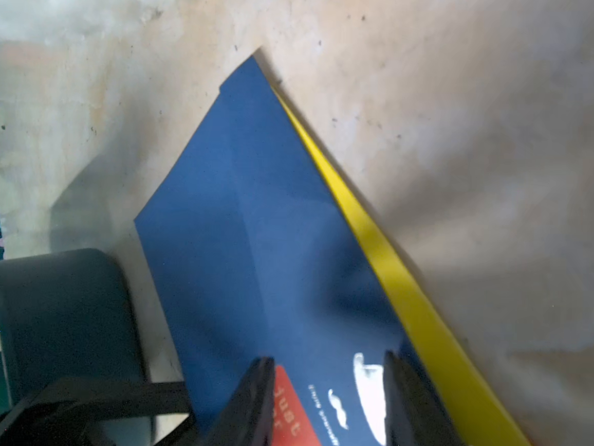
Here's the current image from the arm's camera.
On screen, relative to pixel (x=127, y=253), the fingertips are lower.
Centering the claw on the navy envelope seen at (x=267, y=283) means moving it 2 centimeters left and 0 centimeters up.
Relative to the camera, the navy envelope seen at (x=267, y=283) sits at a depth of 13 centimeters.
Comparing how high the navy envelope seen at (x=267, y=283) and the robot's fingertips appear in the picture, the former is higher.
